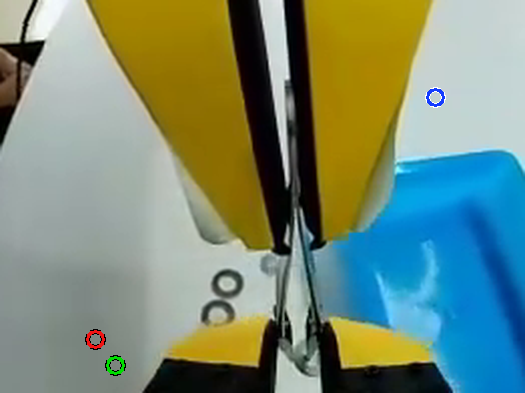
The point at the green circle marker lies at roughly 222 millimeters from the camera.
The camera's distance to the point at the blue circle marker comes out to 344 millimeters.
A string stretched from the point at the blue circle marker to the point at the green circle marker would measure 325 millimeters.
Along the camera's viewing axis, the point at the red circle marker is 232 millimeters out.
